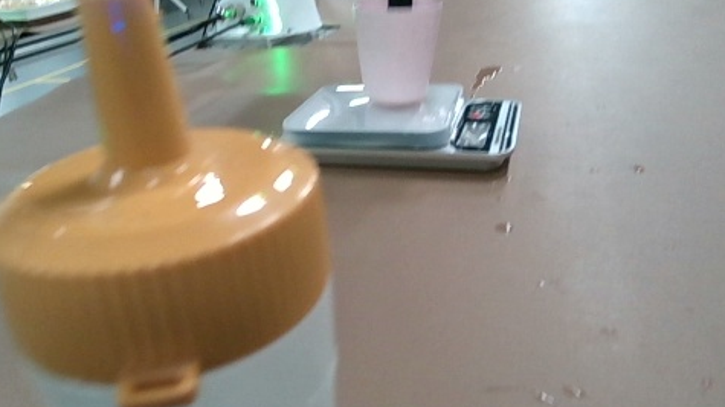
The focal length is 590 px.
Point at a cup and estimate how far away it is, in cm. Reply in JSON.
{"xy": [394, 37], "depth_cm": 49.0}
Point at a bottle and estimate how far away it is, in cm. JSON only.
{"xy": [161, 258], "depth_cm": 7.2}
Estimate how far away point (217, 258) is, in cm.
7.4
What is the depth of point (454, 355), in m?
0.284
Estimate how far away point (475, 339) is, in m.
0.294
